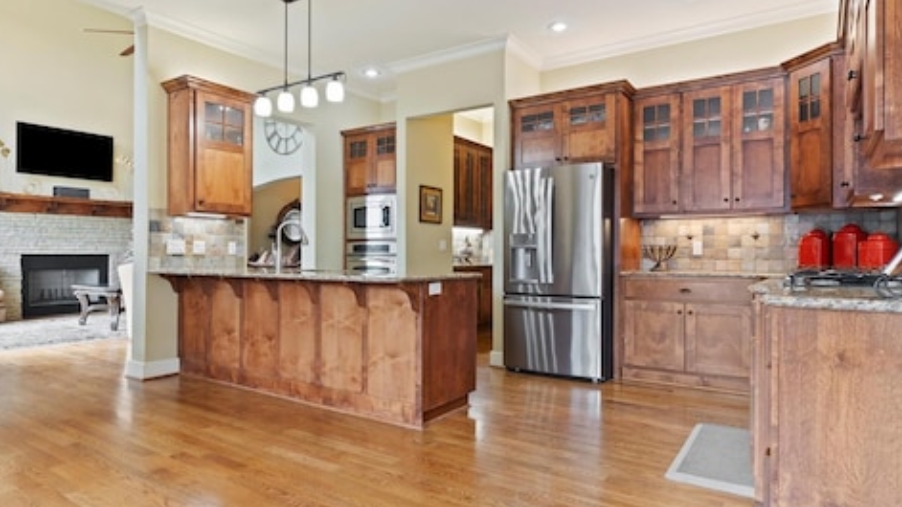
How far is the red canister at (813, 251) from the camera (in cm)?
428.5
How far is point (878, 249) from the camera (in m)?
3.98
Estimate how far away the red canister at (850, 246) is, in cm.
419.3
